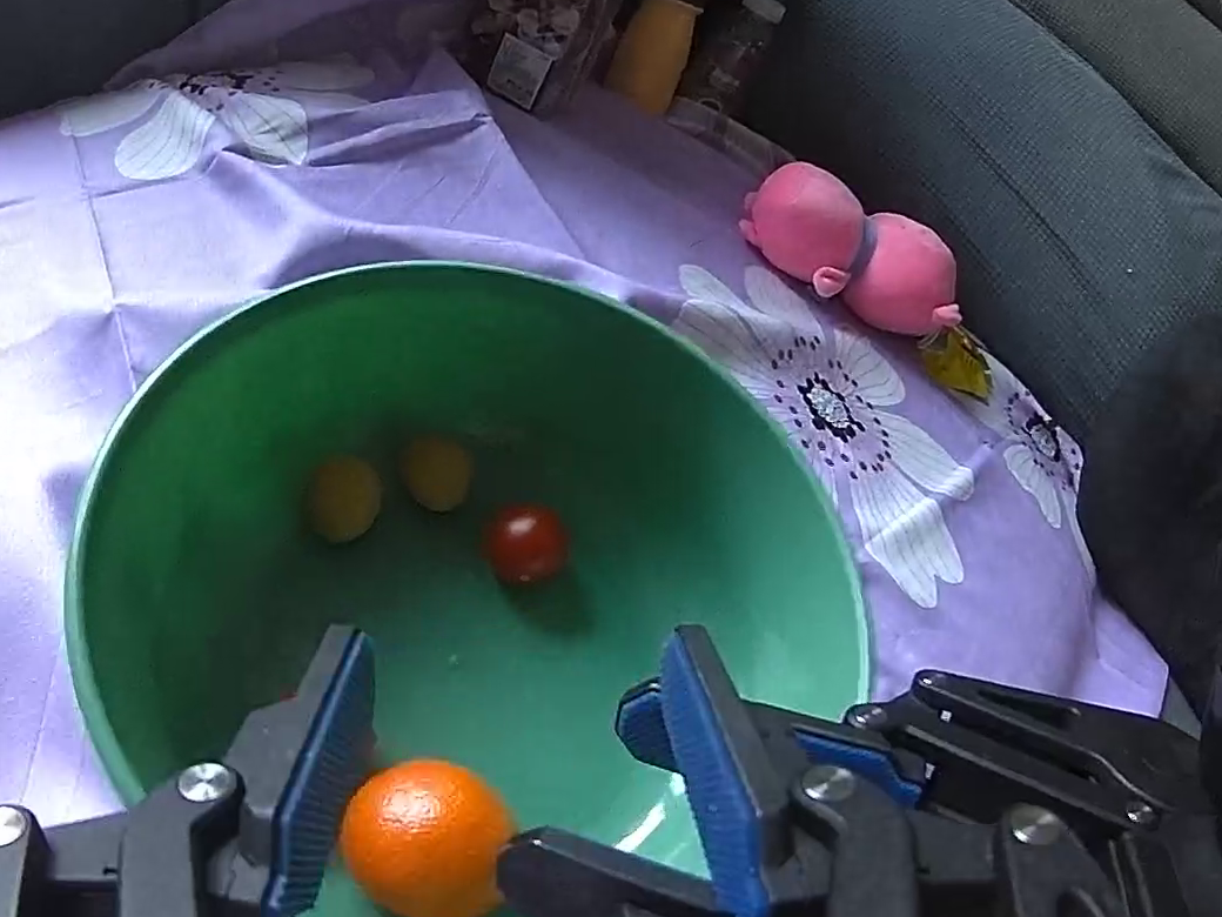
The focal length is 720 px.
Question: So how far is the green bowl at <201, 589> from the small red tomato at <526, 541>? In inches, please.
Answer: 4.1 inches.

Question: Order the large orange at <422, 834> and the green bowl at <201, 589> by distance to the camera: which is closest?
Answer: The large orange.

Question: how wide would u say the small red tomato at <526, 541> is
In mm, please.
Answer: 28 millimeters.

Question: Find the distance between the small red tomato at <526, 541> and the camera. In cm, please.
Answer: 23.5 centimeters.

